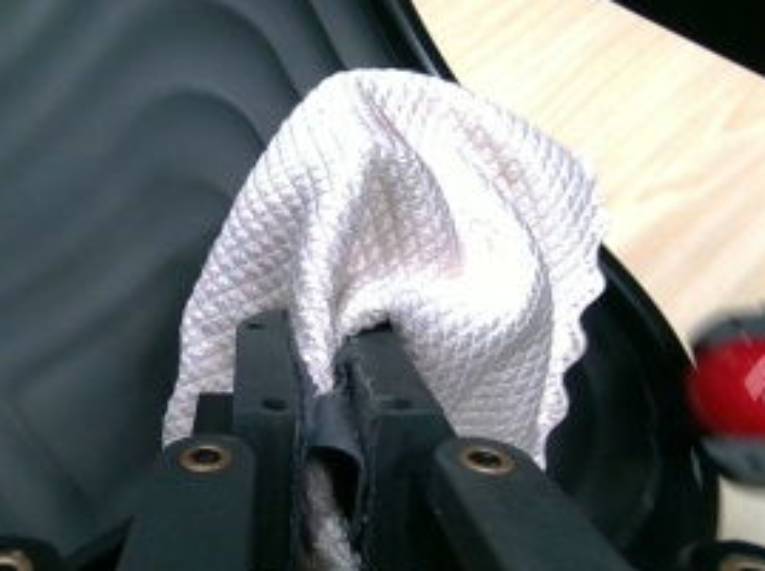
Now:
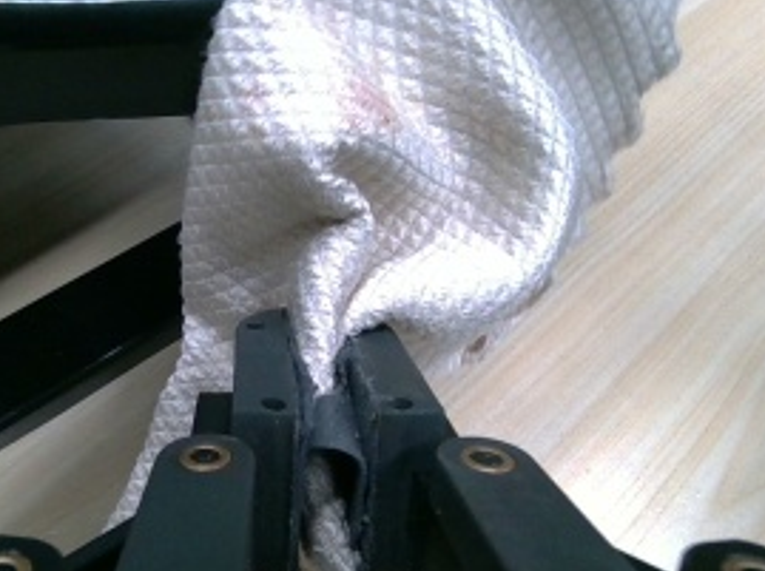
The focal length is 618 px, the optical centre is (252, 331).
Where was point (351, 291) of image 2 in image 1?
moved
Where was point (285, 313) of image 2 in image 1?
moved
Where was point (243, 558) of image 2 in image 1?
on the gripper
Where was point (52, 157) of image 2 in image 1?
hidden
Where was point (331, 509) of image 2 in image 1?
moved
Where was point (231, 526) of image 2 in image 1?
on the gripper
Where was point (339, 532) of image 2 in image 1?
moved
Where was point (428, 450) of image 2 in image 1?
on the gripper
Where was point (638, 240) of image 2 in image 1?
hidden
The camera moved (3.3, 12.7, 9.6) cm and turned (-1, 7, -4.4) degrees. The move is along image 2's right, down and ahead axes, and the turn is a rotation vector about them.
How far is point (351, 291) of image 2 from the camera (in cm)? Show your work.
Same point in image 1: it moved, so can't triangulate
Depth by eye ~ 9.6 cm
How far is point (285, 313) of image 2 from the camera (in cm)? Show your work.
Same point in image 1: it moved, so can't triangulate
Depth by eye ~ 9.9 cm
